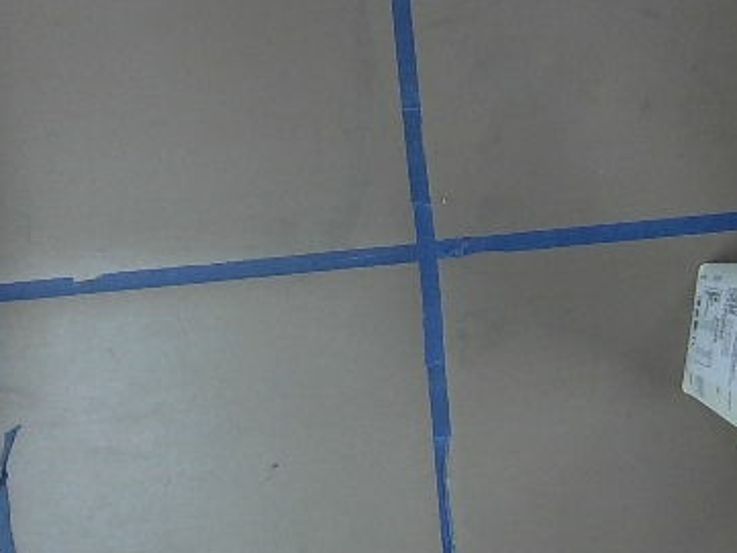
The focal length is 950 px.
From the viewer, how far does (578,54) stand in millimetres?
494

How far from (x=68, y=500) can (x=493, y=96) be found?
0.318m

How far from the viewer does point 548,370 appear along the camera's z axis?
1.684 feet

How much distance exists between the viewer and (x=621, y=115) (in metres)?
0.497

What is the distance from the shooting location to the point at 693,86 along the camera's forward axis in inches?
19.44

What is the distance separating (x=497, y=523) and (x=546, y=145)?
0.683 ft

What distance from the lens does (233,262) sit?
1.680 ft

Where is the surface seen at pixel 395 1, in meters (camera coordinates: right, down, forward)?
(0.014, -0.144, 0.494)

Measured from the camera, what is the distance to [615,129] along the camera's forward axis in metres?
0.498

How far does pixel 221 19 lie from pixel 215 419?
0.214 meters

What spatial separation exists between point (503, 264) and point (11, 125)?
270 mm

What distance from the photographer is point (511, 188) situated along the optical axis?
0.503 m

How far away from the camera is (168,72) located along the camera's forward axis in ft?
1.645

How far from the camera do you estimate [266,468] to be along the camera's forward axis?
0.524 meters

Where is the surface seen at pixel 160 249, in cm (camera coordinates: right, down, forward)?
(-11.1, -1.4, 51.2)

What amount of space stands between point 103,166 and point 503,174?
21.2 cm

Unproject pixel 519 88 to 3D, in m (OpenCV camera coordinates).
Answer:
(0.080, -0.099, 0.497)

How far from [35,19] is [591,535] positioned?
0.406 m
